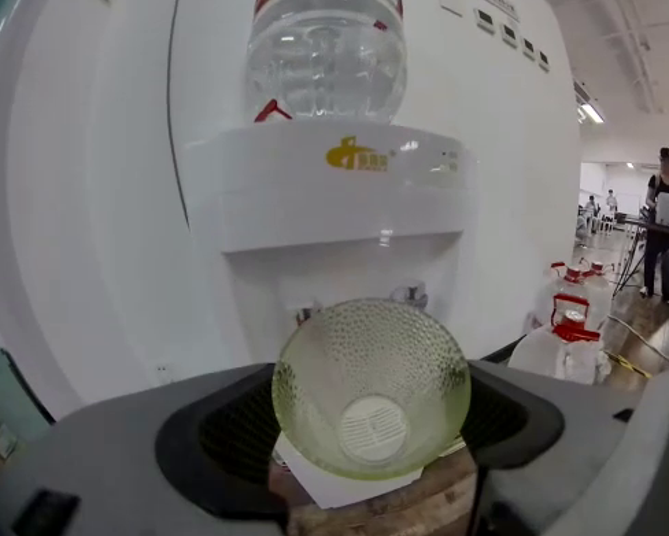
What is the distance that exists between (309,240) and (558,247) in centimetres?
122.3

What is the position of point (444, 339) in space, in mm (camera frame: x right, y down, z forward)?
(51, 35, 87)

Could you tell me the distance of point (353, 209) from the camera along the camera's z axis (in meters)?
0.174

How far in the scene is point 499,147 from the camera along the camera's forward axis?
477 mm

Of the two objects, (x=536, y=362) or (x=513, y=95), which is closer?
(x=536, y=362)

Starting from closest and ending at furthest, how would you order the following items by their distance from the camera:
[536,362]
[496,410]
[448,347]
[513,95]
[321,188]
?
1. [496,410]
2. [448,347]
3. [321,188]
4. [536,362]
5. [513,95]

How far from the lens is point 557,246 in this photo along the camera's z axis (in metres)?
0.660

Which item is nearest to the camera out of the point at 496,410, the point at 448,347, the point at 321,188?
the point at 496,410

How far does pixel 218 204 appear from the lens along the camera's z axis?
0.520 feet

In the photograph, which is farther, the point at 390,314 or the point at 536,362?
the point at 536,362

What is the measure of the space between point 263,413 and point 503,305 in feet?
3.024

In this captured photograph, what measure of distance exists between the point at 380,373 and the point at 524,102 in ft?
3.315

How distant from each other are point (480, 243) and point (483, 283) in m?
0.152

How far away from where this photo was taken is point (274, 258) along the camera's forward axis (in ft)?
0.672

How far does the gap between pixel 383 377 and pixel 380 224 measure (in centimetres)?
12.9

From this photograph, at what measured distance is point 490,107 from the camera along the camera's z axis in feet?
1.420

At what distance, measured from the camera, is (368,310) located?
9.9 cm

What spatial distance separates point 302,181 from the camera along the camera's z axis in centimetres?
16.2

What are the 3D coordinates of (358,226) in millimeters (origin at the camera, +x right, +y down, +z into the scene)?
(21, -36, 179)

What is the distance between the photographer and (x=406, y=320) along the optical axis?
0.312 ft

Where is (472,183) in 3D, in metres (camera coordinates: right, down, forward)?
(0.151, -0.095, 0.187)

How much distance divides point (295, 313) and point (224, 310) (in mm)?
73

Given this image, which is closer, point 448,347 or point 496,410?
point 496,410
